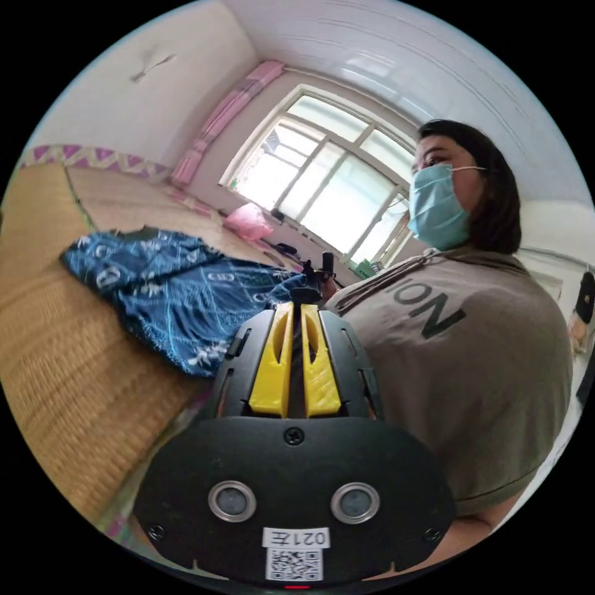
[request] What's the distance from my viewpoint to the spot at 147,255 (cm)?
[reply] 41.1
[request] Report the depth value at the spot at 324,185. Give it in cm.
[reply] 181.0
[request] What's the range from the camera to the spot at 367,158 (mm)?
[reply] 1572
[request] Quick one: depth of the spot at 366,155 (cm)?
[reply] 155.6
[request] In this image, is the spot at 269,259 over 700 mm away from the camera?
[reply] Yes.
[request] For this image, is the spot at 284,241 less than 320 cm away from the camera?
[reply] Yes.
